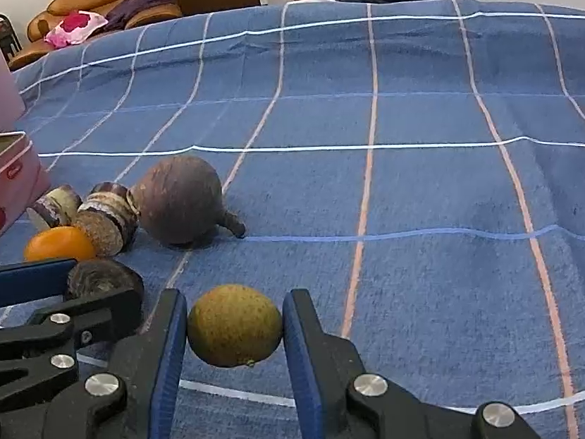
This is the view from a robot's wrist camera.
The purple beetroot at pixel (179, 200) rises 4.1 centimeters from the table.
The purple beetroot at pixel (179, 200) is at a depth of 21.4 centimeters.
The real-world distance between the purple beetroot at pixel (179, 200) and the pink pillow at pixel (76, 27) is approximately 359.5 centimeters.
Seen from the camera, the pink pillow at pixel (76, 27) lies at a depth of 329.1 centimeters.
